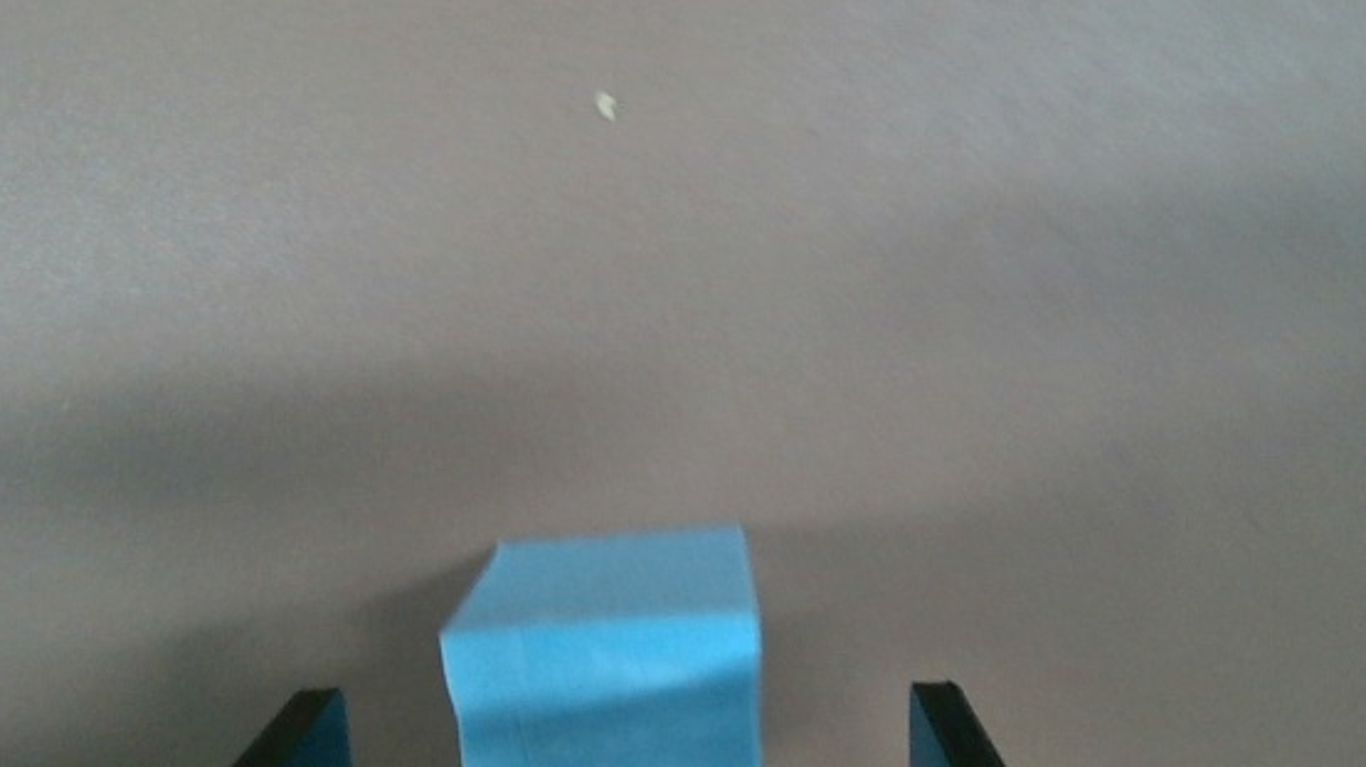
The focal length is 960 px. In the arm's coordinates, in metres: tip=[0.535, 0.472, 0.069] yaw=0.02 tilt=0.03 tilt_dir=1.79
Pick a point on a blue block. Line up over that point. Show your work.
Blue block: pixel (617, 760)
Going straight down, the gripper lands at: (631, 702)
Offset right in the picture: about -0.003 m
Offset up in the picture: about -0.011 m
Picture right, in the arm's axes = (cos(yaw), sin(yaw)) = (cos(0.02), sin(0.02)) = (1.000, 0.020)
Picture up, in the arm's axes = (-sin(yaw), cos(yaw)) = (-0.020, 1.000)
Move = offset right * picture right + offset up * picture up = -0.003 * (1.000, 0.020) + (-0.011) * (-0.020, 1.000) = (-0.003, -0.011) m
New position = tip + move = (0.535, 0.472) + (-0.003, -0.011) = (0.532, 0.461) m
Distance to move = sqrt((-0.003)^2 + (-0.011)^2) = 0.011 m
Lined up to begin with (within 0.02 m)? 0.011 < 0.02, so yes
